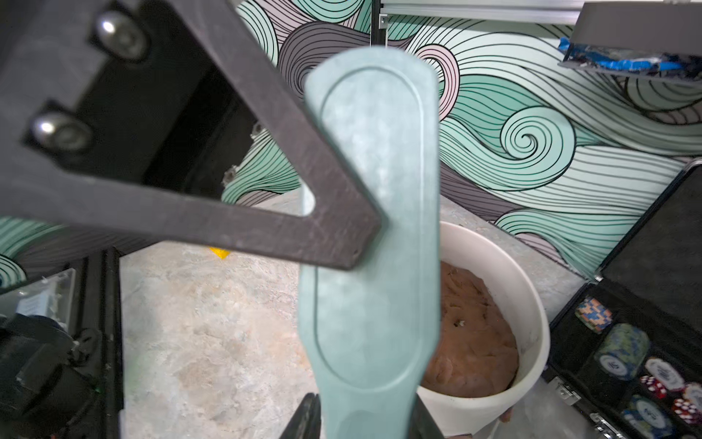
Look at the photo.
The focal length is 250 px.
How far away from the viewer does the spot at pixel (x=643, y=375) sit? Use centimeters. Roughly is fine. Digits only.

31

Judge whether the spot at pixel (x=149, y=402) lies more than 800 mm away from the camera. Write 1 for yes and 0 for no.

0

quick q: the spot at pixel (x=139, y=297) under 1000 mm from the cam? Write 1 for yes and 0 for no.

1

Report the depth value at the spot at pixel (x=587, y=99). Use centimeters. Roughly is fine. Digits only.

42

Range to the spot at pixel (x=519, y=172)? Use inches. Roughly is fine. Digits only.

21

